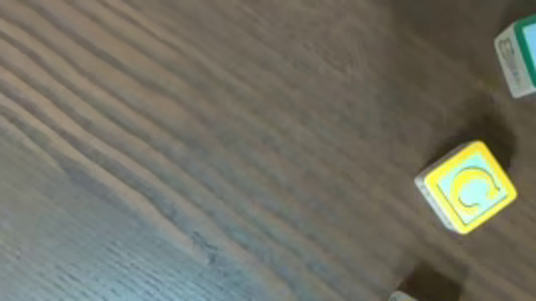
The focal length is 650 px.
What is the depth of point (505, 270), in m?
0.304
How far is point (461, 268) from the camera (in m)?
0.303
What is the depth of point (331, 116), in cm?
30.1
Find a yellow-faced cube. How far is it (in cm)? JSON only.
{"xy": [463, 184], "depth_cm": 27.3}
